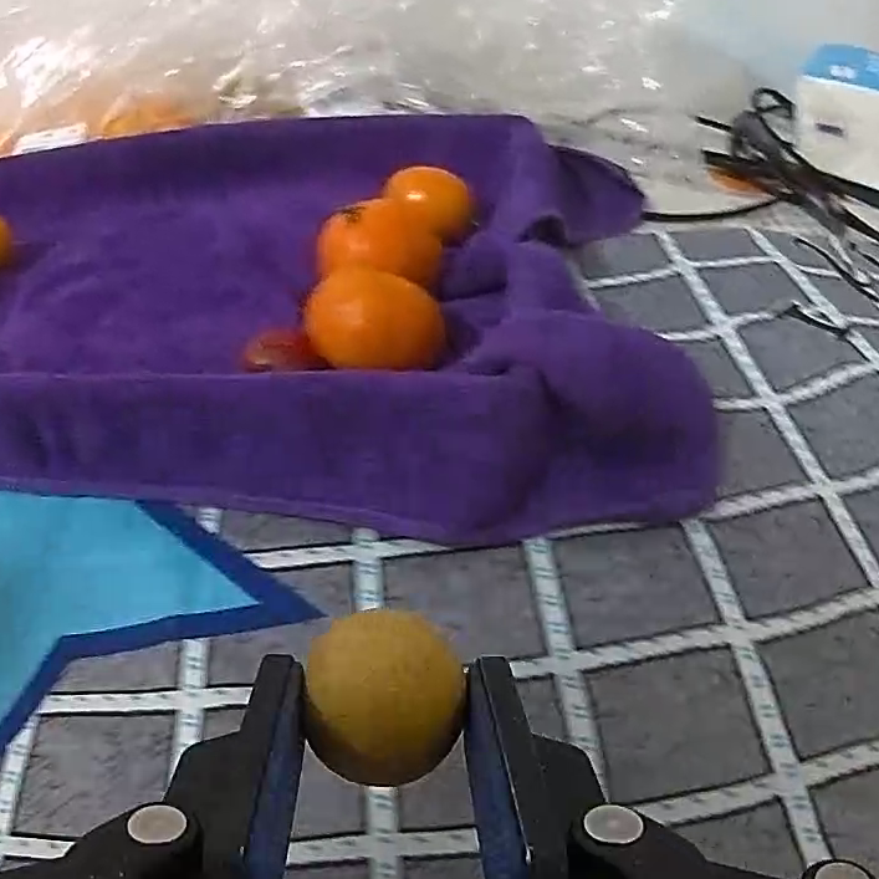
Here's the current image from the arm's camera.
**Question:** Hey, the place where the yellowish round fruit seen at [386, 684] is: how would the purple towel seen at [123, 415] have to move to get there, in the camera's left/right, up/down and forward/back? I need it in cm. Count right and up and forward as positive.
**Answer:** [7.0, -4.7, -8.7]

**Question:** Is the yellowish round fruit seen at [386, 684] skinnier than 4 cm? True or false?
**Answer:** True

